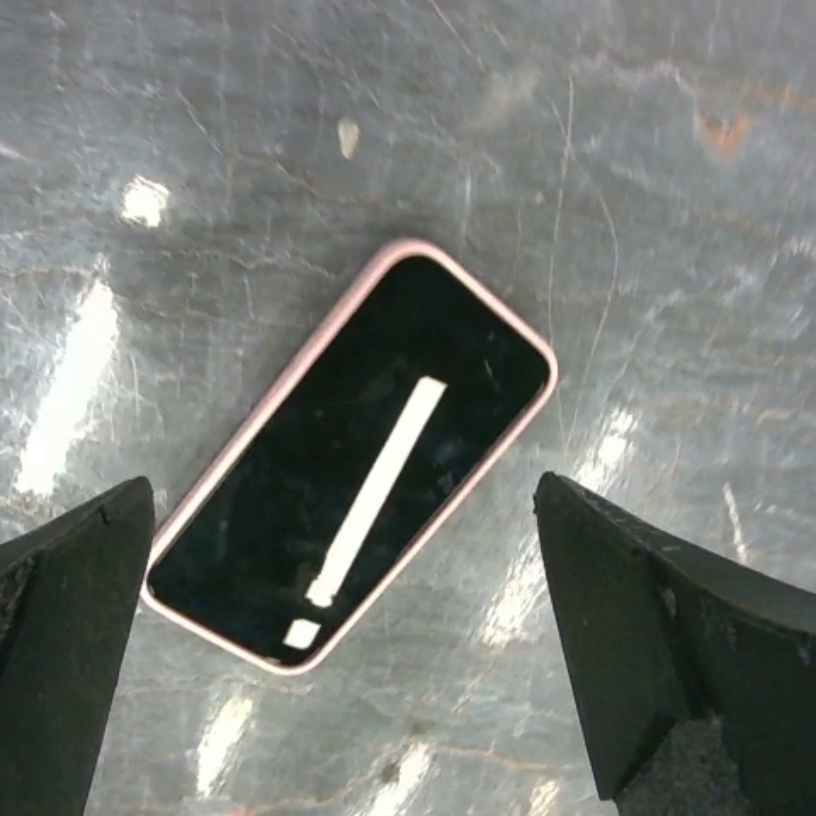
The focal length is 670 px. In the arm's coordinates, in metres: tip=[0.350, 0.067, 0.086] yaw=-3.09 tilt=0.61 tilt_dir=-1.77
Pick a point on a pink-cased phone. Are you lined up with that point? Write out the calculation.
Pink-cased phone: pixel (407, 247)
Where the gripper would land if it went straight down: (311, 409)
Gap right in the picture ≈ 0.031 m
Gap up in the picture ≈ 0.049 m
Picture right, in the arm's axes = (cos(yaw), sin(yaw)) = (cos(-3.09), sin(-3.09)) = (-0.999, -0.052)
Picture up, in the arm's axes = (-sin(yaw), cos(yaw)) = (0.052, -0.999)
Move = gap right * picture right + gap up * picture up = 0.031 * (-0.999, -0.052) + 0.049 * (0.052, -0.999) = (-0.028, -0.051) m
Goal = tip + move = (0.350, 0.067) + (-0.028, -0.051) = (0.322, 0.016) m
Distance to move = sqrt((-0.028)^2 + (-0.051)^2) = 0.058 m
Lined up (within 0.02 m)? 0.058 >= 0.02, so no
